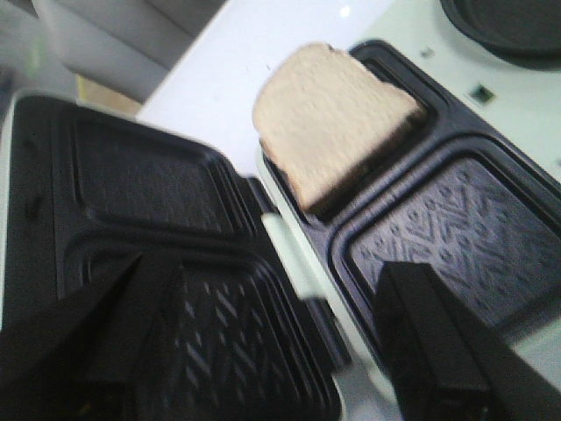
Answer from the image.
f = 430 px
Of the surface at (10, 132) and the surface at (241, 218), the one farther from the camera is the surface at (241, 218).
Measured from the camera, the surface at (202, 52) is sixty-four centimetres away.
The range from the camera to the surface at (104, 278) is ten centimetres.
